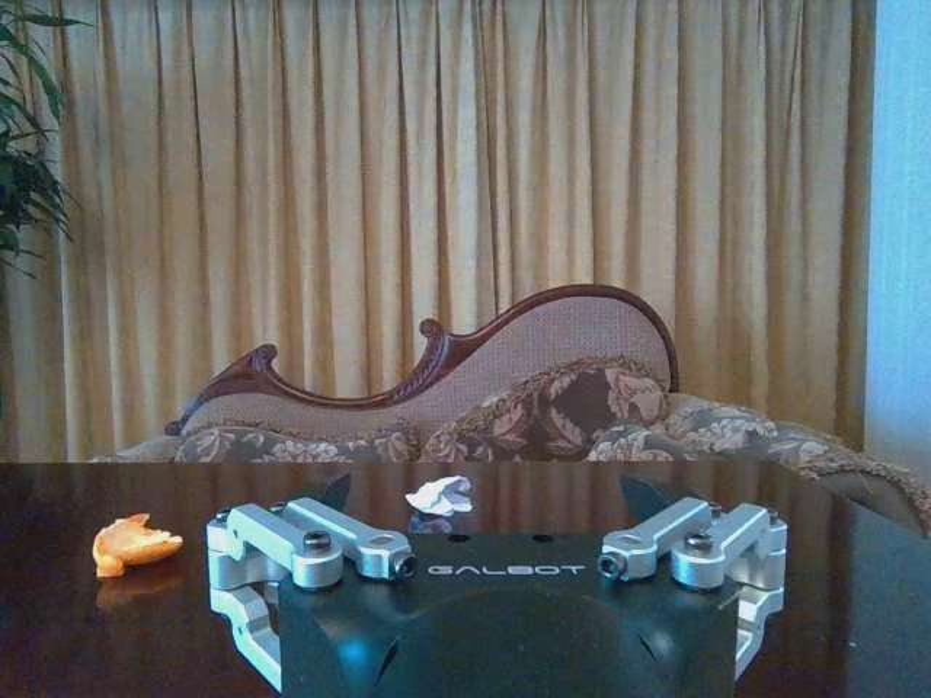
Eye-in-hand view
**Can you estimate how wide the small orange scrap seen at x=134, y=543 actually is?
A. 9.3cm B. 5.4cm**
B.

**Which is closer to where the photo was taken from, the small white crumpled scrap seen at x=440, y=496 or the small orange scrap seen at x=134, y=543?
A. the small white crumpled scrap B. the small orange scrap**
B.

**Can you measure the small white crumpled scrap seen at x=440, y=496 to the small orange scrap seen at x=134, y=543?
A. 25.0cm B. 11.4cm**
A.

